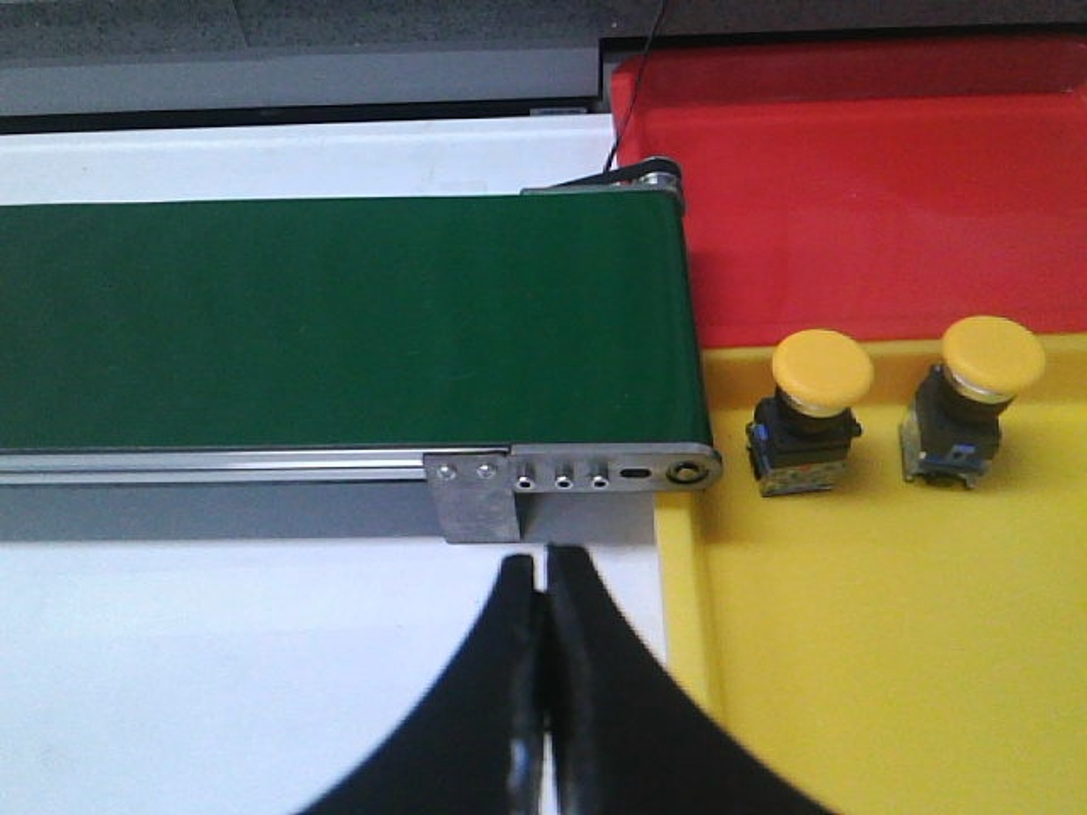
- is the yellow button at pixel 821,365 less than 2 cm across
= Nope.
- Imagine the robot picked up the red tray at pixel 885,191 and placed it at the yellow tray at pixel 880,629. Would it have moved the object closer to the camera or farther from the camera?
= closer
- For reaching the yellow tray at pixel 880,629, does the red tray at pixel 885,191 go up or down in the picture?
= down
- Compared with the red tray at pixel 885,191, is the yellow button farther from the camera or closer to it?
= closer
- Using the red tray at pixel 885,191 as the anchor, which vertical direction in the image is the yellow button? Answer up or down.
= down
